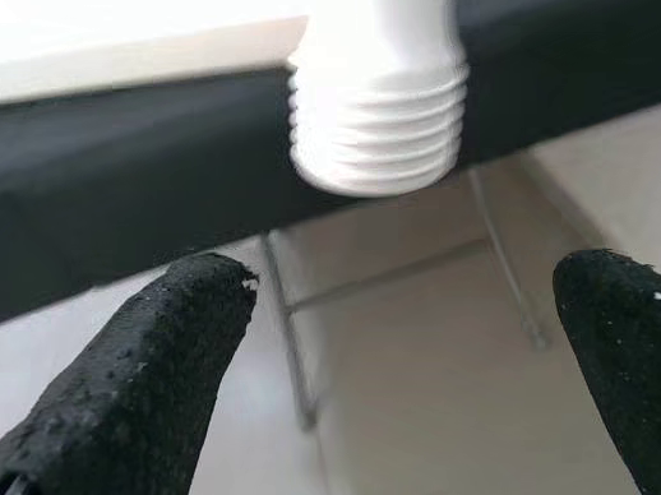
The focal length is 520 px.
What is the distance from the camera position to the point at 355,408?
2.787 feet

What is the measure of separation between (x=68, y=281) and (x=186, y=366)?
35.5 cm

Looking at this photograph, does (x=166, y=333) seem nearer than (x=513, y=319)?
Yes

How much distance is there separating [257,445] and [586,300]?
84.2 centimetres

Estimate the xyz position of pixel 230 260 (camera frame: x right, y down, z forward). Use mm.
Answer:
(-18, 2, 97)

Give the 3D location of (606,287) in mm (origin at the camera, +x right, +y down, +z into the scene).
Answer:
(44, 6, 81)

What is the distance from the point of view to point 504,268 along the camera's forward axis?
3.008 ft

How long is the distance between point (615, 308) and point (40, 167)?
0.346 meters

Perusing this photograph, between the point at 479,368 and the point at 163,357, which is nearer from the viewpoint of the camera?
the point at 163,357

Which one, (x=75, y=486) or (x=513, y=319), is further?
(x=513, y=319)

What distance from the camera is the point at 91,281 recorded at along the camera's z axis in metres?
0.390

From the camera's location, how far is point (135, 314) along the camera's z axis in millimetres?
74

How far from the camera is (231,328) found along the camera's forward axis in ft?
0.311

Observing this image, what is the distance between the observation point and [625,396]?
77mm

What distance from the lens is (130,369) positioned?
64 millimetres

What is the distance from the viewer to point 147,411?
0.065 metres

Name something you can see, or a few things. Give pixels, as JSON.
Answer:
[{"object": "screw thread", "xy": [377, 134]}]
